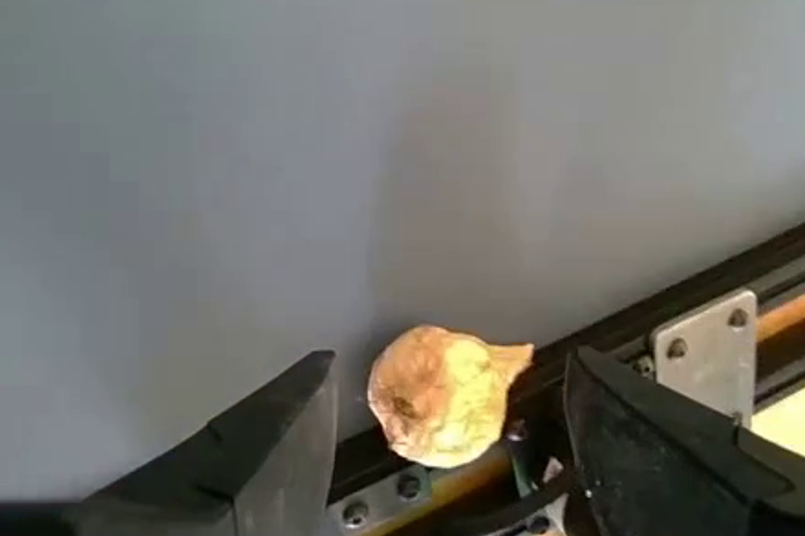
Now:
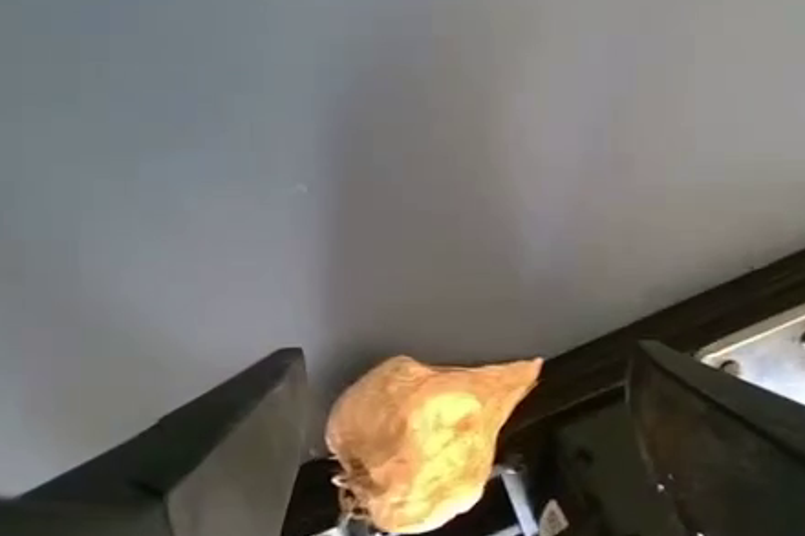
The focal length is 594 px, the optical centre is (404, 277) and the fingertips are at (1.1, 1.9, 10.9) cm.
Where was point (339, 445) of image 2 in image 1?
[381, 391]
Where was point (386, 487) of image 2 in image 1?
[427, 413]
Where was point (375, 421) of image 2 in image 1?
[415, 362]
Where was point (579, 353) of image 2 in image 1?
[560, 343]
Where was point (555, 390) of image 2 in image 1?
[547, 370]
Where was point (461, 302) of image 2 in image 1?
[473, 285]
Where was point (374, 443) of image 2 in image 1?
[414, 379]
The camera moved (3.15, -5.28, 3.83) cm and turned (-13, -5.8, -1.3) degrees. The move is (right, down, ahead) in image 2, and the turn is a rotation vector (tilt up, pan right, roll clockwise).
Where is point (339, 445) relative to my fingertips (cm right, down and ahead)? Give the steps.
In image 1: (381, 391)
Lens distortion: small
With the camera's turn undone = (381, 391) rotated by (13, 5.8, 1.3) degrees = (440, 255)
Parallax in y = 255 - 445 = -190 px
Pixels from centre = 255 - 277 = -22 px
Depth = (focal length * move down - pixels from centre * move ahead) / parallax = (594 * (-5.28) - (-22) * 3.83) / (-190) = (-3136.32 - (-84.26)) / (-190) = -3052.06 / (-190) = 16.1 cm
Right of the camera = (x - centre x) * depth / focal length = (339 - 404) * 16.1 / 594 = -1.8 cm
Down from the camera = (y - centre y) * depth / focal length = (445 - 277) * 16.1 / 594 = 4.6 cm
Offset = (right, down, depth) - fingertips = (-1.8, 4.6, 16.1) - (1.1, 1.9, 10.9) = (-2.9, 2.7, 5.2) cm
Between the fingers? no
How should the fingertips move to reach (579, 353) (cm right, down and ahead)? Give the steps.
In image 1: (560, 343)
Lens distortion: small
With the camera's turn undone = (560, 343) rotated by (13, 5.8, 1.3) degrees = (626, 212)
Parallax in y = 212 - 353 = -141 px
Pixels from centre = 212 - 277 = -65 px
Depth = (focal length * move down - pixels from centre * move ahead) / parallax = (594 * (-5.28) - (-65) * 3.83) / (-141) = (-3136.32 - (-248.95)) / (-141) = -2887.37 / (-141) = 20.5 cm
Right of the camera = (x - centre x) * depth / focal length = (579 - 404) * 20.5 / 594 = 6.0 cm
Down from the camera = (y - centre y) * depth / focal length = (353 - 277) * 20.5 / 594 = 2.6 cm
Offset = (right, down, depth) - fingertips = (6.0, 2.6, 20.5) - (1.1, 1.9, 10.9) = (4.9, 0.7, 9.6) cm
Between the fingers? no
